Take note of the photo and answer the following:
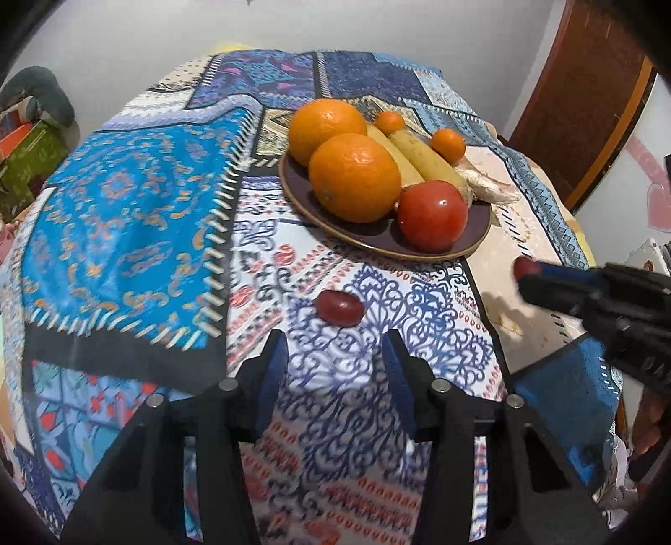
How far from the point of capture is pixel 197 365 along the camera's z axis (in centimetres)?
11.9

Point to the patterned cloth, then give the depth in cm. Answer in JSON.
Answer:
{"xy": [126, 235], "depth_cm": 14.1}

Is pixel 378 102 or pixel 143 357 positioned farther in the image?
pixel 378 102

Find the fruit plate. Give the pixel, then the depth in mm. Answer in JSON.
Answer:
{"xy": [474, 235], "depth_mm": 183}

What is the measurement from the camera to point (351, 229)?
6.87 inches

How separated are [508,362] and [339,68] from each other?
0.541 m

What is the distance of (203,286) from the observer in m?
0.147

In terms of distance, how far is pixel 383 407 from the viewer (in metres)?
0.121

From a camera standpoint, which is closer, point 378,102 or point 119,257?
point 119,257

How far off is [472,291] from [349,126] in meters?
0.152

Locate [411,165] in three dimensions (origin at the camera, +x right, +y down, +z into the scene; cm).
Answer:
(6.1, -8.6, 19.4)

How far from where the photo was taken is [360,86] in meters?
0.353

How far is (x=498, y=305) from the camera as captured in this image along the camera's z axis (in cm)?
16.6

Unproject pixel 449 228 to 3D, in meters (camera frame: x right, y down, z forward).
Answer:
(0.071, -0.027, 0.151)

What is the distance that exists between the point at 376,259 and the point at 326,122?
107 millimetres

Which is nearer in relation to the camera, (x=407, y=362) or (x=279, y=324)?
(x=407, y=362)

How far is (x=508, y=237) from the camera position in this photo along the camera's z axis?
21.9cm

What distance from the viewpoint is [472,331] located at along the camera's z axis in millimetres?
150

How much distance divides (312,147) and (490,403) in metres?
0.188
